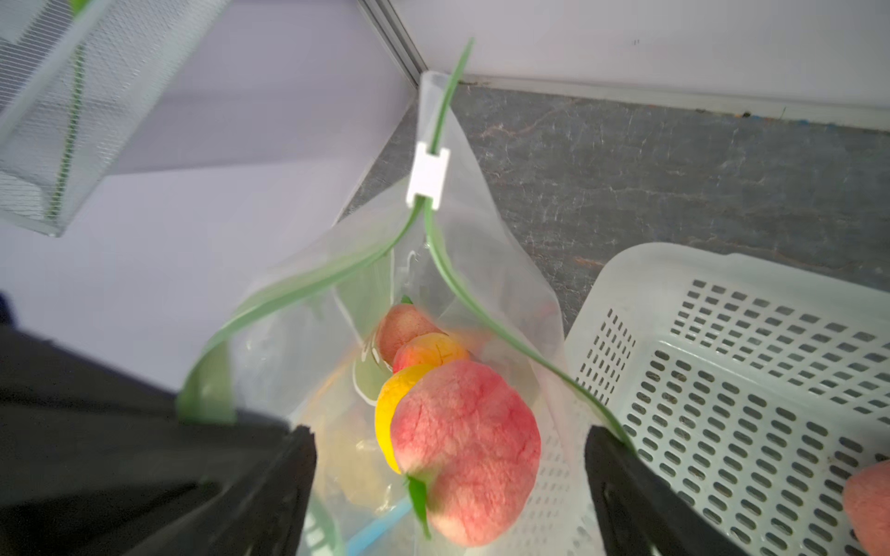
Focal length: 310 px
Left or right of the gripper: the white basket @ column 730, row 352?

Right.

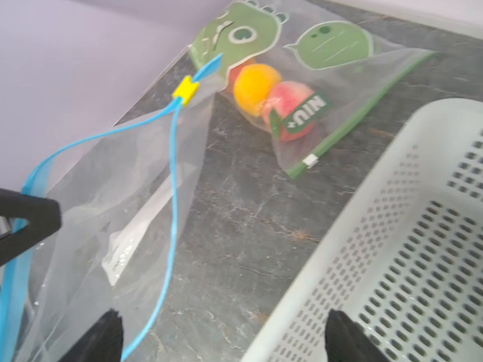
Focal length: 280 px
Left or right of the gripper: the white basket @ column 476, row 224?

Right.

